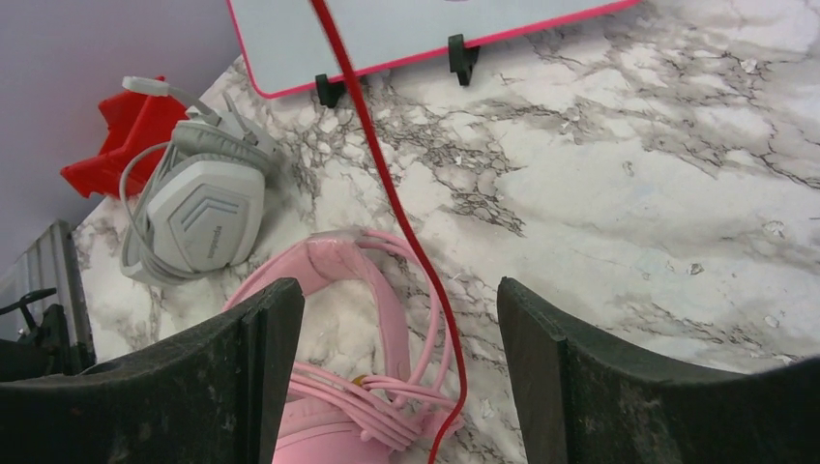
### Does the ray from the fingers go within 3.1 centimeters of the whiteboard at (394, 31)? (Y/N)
N.

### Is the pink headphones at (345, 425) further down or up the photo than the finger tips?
Down.

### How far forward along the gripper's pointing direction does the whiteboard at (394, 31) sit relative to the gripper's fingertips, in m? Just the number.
0.315

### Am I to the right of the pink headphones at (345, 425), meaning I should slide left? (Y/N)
Y.

